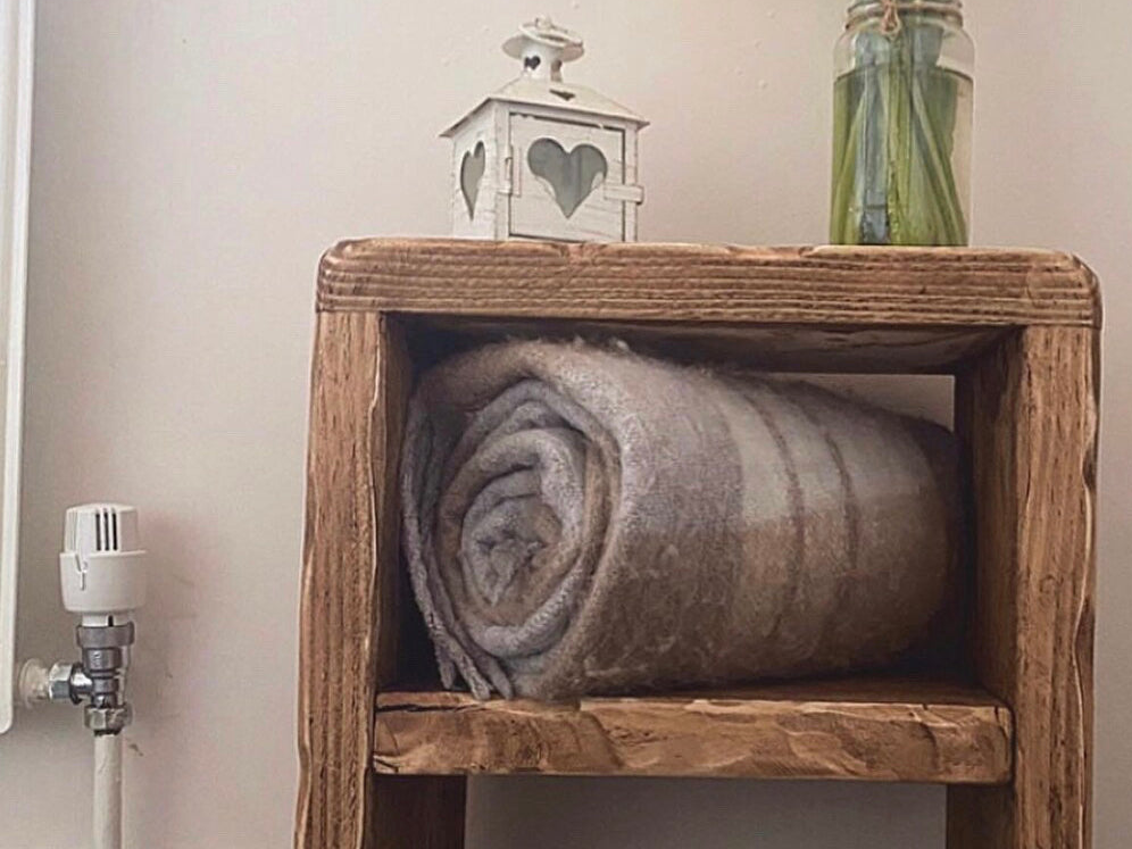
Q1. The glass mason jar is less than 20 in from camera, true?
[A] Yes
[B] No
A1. [B]

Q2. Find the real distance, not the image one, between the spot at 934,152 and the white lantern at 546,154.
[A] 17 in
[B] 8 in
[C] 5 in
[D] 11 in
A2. [B]

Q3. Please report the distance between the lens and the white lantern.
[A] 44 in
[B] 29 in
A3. [A]

